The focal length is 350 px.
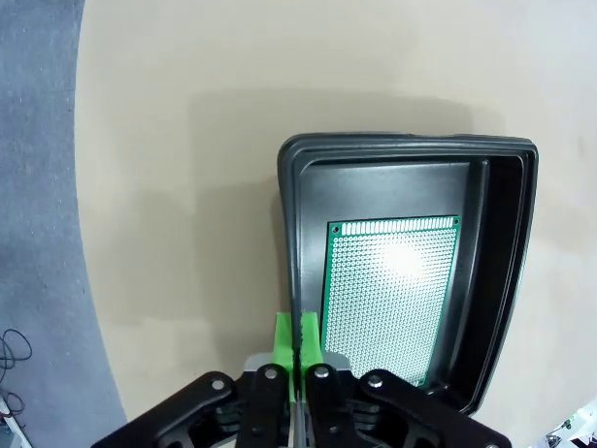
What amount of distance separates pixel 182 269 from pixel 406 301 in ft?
0.361

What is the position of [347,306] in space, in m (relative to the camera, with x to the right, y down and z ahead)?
(0.023, 0.039, 0.161)

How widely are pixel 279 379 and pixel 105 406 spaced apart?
4.648 ft

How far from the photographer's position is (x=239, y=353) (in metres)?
0.171

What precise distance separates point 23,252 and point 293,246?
1.152m

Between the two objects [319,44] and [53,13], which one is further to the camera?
[53,13]

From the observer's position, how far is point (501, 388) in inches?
10.11

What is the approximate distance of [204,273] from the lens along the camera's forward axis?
15.5cm

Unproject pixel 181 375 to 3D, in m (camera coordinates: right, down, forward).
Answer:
(-0.062, 0.080, 0.166)

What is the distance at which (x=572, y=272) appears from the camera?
0.242 meters

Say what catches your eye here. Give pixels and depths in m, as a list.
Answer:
- table (182,183): 0.141 m
- BCB (390,300): 0.167 m
- ESD tray (405,149): 0.121 m

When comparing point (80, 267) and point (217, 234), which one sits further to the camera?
point (80, 267)

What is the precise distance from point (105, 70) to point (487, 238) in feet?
0.654

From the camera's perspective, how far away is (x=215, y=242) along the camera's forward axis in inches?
5.99

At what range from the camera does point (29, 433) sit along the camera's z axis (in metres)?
1.028

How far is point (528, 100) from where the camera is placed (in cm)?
17.9

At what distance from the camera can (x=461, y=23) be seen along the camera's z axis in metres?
0.154

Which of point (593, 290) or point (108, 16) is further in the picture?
point (593, 290)
